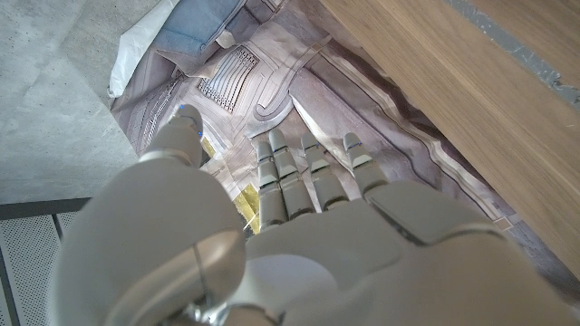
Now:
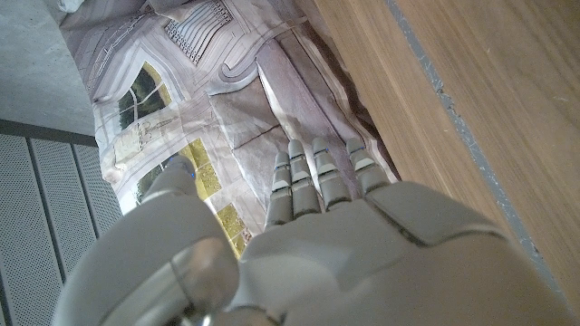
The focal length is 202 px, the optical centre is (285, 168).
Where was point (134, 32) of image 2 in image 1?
[172, 98]
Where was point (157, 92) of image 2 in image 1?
[200, 147]
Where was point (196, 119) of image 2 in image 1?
[242, 165]
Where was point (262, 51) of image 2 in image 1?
[294, 82]
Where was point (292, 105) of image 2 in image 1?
[335, 127]
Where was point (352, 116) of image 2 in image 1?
[405, 122]
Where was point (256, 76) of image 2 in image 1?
[292, 107]
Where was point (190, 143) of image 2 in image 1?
[243, 190]
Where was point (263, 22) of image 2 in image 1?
[289, 54]
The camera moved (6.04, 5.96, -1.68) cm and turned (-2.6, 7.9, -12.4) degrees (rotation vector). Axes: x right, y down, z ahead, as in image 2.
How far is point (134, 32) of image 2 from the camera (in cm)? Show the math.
Match in image 1: (172, 98)
Lens distortion: small, but non-square pixels can throw off triangulation
Depth ≈ 64.1 cm
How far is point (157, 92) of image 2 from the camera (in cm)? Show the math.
Match in image 1: (200, 147)
Lens distortion: small, but non-square pixels can throw off triangulation
Depth ≈ 67.2 cm
